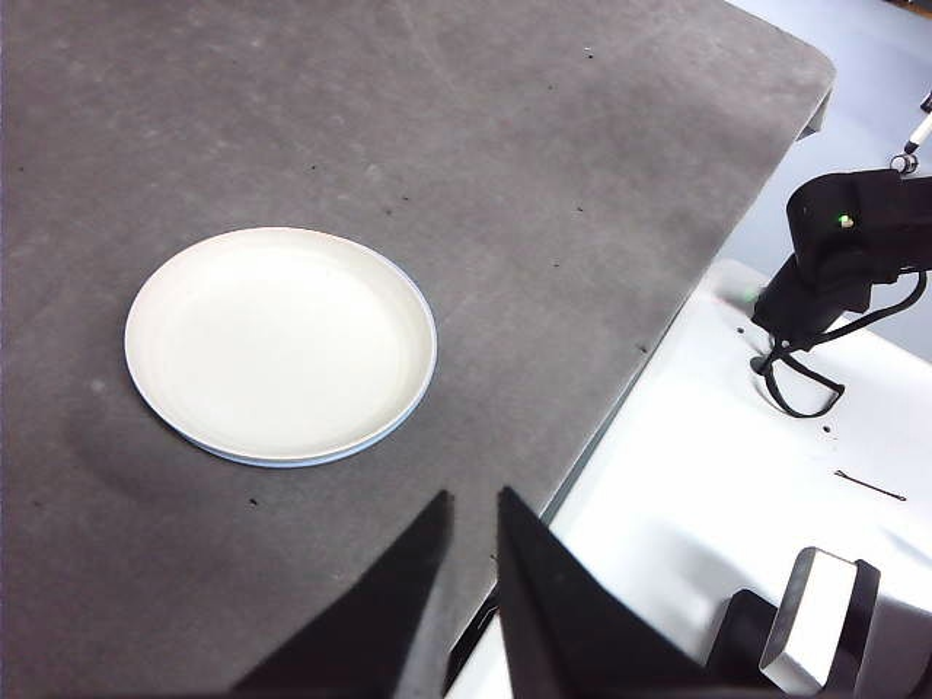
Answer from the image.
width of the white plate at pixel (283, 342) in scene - 20.9 cm
